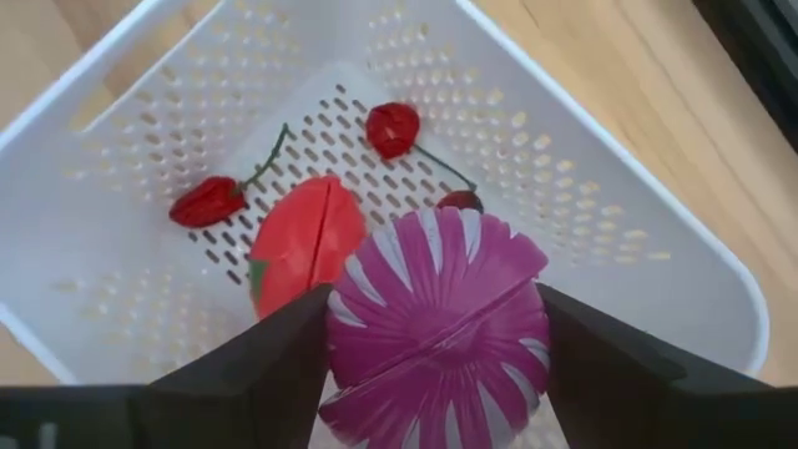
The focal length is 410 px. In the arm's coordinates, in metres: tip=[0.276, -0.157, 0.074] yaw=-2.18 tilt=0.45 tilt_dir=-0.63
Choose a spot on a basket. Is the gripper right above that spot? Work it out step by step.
Basket: at (648, 243)
Going straight down, the gripper lands at: (434, 296)
Offset right in the picture ≈ 0.080 m
Offset up in the picture ≈ 0.016 m
Picture right, in the arm's axes = (cos(yaw), sin(yaw)) = (cos(-2.18), sin(-2.18)) = (-0.572, -0.820)
Picture up, in the arm's axes = (-sin(yaw), cos(yaw)) = (0.820, -0.572)
Move = offset right × picture right + offset up × picture up = 0.080 × (-0.572, -0.820) + 0.016 × (0.820, -0.572) = (-0.033, -0.075) m
Target = tip + move = (0.276, -0.157) + (-0.033, -0.075) = (0.243, -0.232) m
Distance to move = √((-0.033)² + (-0.075)²) = 0.082 m
Lined up (within 0.02 m)? 0.082 ≥ 0.02, so no
